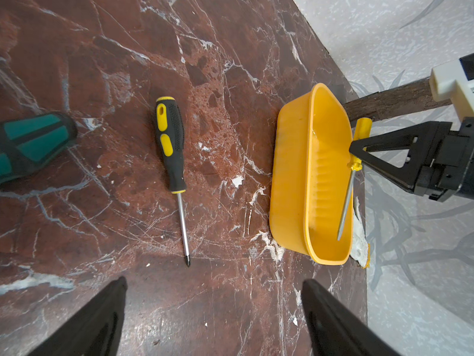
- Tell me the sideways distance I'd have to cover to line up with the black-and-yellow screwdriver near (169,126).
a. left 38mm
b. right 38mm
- a
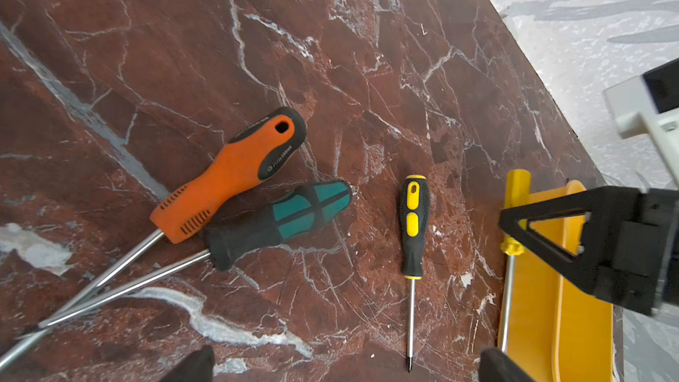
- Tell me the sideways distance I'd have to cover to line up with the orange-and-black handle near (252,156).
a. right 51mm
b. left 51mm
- b
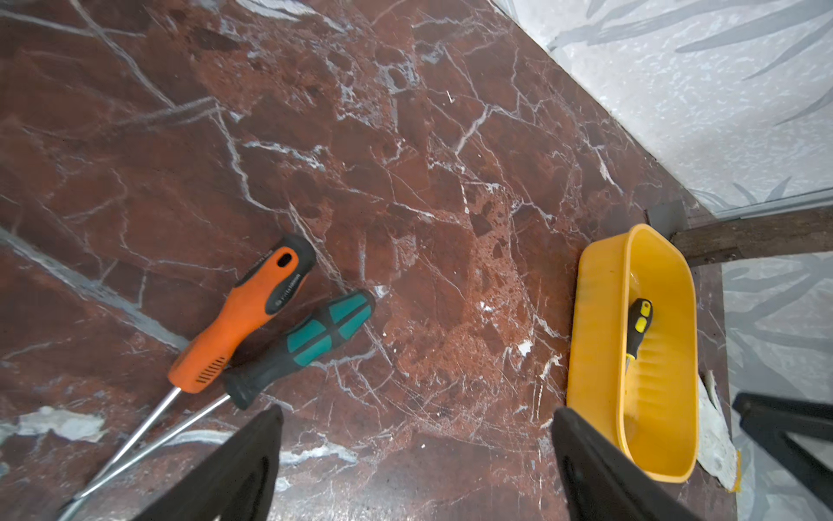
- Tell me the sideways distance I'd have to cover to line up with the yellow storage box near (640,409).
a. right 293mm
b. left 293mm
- a
